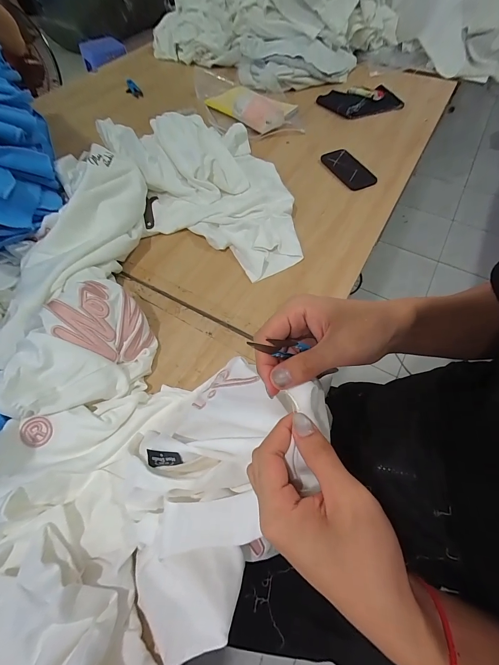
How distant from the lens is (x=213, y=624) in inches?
11.56

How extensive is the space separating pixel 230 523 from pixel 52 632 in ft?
0.63

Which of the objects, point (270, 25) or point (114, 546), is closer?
point (114, 546)

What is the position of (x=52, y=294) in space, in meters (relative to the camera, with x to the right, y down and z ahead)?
(-0.320, -0.062, 0.475)

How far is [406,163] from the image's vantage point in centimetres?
78.0

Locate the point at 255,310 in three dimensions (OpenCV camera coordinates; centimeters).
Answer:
(1.2, -4.0, 53.9)

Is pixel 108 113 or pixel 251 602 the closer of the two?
pixel 251 602

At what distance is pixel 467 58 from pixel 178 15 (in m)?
1.10

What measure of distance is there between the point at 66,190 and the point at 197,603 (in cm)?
71.9

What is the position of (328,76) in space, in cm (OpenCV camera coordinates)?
(27.6, -89.6, 102.0)

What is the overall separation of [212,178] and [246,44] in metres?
0.73

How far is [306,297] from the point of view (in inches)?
10.38

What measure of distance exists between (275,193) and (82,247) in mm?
416

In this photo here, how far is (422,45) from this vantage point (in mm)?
1052

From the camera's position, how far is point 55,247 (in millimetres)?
523

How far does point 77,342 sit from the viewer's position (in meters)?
0.41

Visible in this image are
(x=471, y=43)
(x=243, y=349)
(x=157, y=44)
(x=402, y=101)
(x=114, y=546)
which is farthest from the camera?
(x=157, y=44)

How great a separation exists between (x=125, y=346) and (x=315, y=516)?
1.184ft

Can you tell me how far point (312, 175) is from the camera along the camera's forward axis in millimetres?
782

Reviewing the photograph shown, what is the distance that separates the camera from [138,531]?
12.74 inches

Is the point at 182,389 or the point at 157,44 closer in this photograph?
the point at 182,389

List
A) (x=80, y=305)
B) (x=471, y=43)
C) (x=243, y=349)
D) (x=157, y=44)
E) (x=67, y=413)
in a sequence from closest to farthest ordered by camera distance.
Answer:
(x=67, y=413), (x=80, y=305), (x=243, y=349), (x=471, y=43), (x=157, y=44)

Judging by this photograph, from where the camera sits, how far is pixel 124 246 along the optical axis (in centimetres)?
56.0
